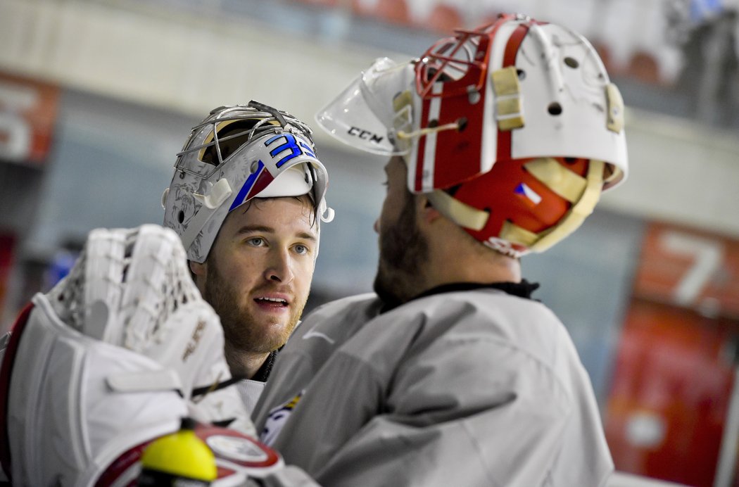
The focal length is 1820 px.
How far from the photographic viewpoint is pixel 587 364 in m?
18.0

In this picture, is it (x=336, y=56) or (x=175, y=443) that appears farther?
(x=336, y=56)

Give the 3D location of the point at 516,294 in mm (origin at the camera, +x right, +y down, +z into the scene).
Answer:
(227, 79, 2814)

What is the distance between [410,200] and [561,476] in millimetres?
530

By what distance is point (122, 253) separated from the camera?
2.60m

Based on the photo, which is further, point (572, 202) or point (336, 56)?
point (336, 56)

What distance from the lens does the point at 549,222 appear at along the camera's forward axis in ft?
9.02

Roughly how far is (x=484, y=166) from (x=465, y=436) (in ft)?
1.43

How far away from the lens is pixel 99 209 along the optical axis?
17.3 m

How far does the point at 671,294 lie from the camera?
18.1 meters

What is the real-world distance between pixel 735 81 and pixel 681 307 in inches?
92.6

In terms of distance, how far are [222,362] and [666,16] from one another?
17323mm

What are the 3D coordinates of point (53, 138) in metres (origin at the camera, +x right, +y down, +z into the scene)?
(-2.99, -0.99, 17.14)

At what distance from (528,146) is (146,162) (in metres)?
15.1

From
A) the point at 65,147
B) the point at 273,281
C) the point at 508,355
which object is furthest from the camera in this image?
the point at 65,147

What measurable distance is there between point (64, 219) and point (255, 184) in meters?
12.8

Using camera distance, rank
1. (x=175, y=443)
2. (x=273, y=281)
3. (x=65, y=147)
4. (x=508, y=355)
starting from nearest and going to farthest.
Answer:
1. (x=175, y=443)
2. (x=508, y=355)
3. (x=273, y=281)
4. (x=65, y=147)

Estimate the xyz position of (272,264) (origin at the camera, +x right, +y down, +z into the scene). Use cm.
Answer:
(-25, 5, 458)

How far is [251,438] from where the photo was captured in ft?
8.71

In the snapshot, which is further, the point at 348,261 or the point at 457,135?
the point at 348,261

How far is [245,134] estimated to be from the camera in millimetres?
4730

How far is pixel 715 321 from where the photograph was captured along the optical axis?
18.4 m

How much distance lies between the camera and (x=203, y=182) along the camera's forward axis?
467 cm
